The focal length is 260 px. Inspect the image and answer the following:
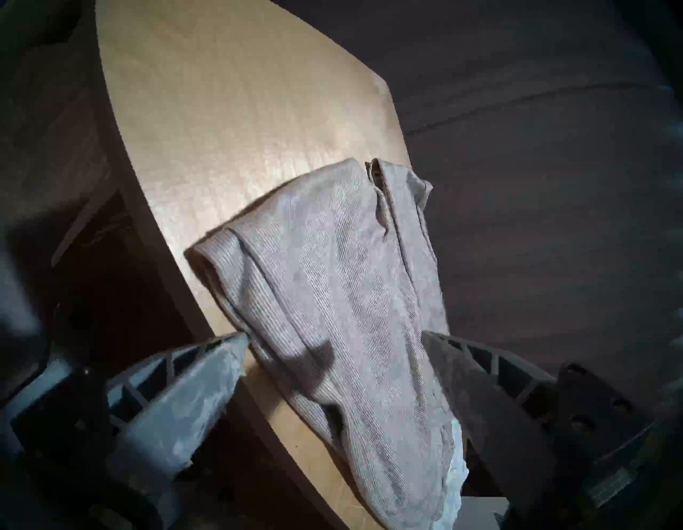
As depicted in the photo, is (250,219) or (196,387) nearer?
(196,387)

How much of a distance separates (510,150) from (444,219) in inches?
14.70

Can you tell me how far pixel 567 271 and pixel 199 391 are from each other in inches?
53.83

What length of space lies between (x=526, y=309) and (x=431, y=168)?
777 millimetres

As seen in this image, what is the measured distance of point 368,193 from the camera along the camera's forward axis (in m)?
0.21

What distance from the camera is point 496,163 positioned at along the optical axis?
0.95 m

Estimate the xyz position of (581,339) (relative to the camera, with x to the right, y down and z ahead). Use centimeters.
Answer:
(117.9, 36.5, 103.8)

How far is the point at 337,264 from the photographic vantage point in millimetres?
191

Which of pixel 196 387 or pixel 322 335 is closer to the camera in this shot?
pixel 196 387

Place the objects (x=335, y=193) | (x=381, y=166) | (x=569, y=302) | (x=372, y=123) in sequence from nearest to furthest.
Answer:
(x=335, y=193) → (x=381, y=166) → (x=372, y=123) → (x=569, y=302)

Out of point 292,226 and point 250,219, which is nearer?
point 250,219

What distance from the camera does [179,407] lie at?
65 millimetres

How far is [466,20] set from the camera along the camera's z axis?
76.9cm

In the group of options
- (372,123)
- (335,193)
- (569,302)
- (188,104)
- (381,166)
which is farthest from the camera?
(569,302)

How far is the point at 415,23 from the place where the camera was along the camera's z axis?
84.2 centimetres

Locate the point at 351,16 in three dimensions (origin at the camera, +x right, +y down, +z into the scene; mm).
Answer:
(63, -1009, 904)

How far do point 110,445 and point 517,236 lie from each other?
127.1 cm

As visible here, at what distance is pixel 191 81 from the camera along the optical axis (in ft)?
0.36

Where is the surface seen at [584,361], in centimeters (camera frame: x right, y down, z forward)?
(125.4, 49.7, 106.8)

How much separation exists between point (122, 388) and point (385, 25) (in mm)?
1296

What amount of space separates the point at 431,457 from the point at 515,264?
1037 millimetres

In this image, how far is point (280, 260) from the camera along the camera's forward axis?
0.399 feet

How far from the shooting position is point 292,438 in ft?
0.44
